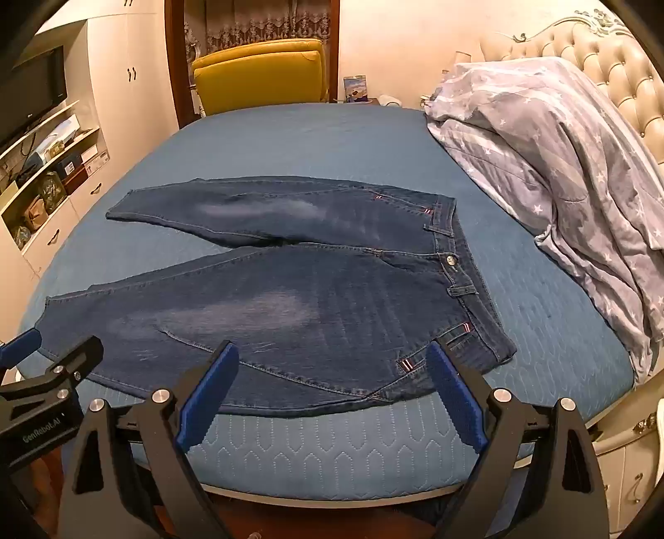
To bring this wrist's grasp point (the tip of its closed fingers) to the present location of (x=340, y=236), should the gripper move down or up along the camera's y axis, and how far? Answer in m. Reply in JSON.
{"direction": "up", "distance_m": 0.104}

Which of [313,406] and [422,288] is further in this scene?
[422,288]

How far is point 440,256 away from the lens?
0.410 meters

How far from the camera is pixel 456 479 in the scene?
20.5 cm

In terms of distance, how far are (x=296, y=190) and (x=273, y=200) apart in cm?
6.1

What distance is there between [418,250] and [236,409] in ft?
1.200

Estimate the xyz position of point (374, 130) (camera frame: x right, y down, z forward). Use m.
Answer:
(0.169, -0.604, 0.926)

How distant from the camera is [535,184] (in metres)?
0.460

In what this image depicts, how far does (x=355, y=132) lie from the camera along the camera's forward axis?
0.898 meters

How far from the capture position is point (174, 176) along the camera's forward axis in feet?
2.179

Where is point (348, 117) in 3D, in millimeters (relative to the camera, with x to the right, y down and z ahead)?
(72, -775, 1071)

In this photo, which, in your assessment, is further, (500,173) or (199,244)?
(500,173)

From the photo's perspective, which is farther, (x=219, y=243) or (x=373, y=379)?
(x=219, y=243)

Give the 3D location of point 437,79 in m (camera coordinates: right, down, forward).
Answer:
(0.897, -1.715, 1.597)

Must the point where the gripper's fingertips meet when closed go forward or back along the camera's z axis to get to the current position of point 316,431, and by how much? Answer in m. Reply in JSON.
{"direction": "forward", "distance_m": 0.124}

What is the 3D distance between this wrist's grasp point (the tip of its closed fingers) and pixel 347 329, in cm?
20.7

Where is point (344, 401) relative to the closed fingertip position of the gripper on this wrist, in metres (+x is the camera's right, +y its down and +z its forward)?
(0.011, 0.108, 0.143)

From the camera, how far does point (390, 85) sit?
1690 mm

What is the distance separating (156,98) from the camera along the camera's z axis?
1460 millimetres

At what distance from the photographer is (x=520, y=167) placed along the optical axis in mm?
490

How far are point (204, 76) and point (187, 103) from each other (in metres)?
1.141

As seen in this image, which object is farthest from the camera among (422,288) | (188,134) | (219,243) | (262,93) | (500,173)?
(262,93)

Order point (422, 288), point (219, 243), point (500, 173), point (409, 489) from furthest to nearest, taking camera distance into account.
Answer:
point (500, 173) > point (219, 243) > point (422, 288) > point (409, 489)

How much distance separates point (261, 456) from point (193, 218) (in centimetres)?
48.0

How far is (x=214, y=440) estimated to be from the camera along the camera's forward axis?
0.235 metres

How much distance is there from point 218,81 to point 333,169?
1.274 metres

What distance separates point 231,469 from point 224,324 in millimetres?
200
